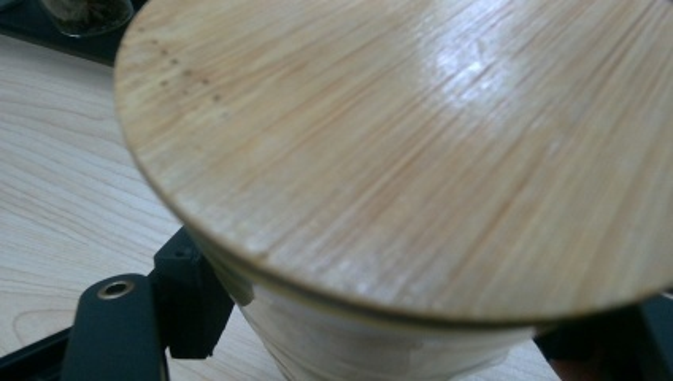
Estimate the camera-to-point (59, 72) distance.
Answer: 0.280 meters
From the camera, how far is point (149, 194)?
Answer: 0.213 meters
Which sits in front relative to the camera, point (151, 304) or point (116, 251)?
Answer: point (151, 304)
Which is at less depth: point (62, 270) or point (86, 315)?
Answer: point (86, 315)
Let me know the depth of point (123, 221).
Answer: 0.201 meters
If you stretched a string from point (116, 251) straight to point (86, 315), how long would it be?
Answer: 0.145 meters
